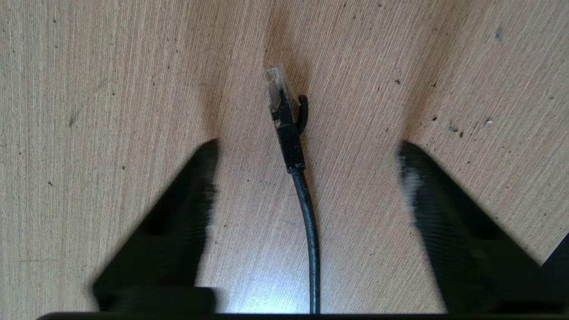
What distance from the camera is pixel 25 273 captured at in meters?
0.154

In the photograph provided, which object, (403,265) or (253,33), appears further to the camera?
(403,265)

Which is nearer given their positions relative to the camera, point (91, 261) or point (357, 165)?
point (357, 165)

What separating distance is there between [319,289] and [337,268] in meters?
0.016

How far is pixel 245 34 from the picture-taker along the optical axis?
0.105 metres

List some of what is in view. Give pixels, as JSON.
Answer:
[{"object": "ethernet cable", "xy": [307, 209]}]

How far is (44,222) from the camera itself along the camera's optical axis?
140mm

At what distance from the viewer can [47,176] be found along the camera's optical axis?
0.130 meters

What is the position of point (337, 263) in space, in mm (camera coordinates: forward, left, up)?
(150, -27, -52)

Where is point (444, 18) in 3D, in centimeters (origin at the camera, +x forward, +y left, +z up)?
(10.4, -5.8, 5.3)

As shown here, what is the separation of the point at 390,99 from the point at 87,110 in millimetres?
123

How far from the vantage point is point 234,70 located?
0.111 meters

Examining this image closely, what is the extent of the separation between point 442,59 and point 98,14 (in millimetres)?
128

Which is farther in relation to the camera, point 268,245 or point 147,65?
point 268,245

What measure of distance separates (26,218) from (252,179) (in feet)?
0.374

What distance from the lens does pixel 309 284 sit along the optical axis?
0.512ft

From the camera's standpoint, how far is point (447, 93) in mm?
114

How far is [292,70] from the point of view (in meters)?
0.112
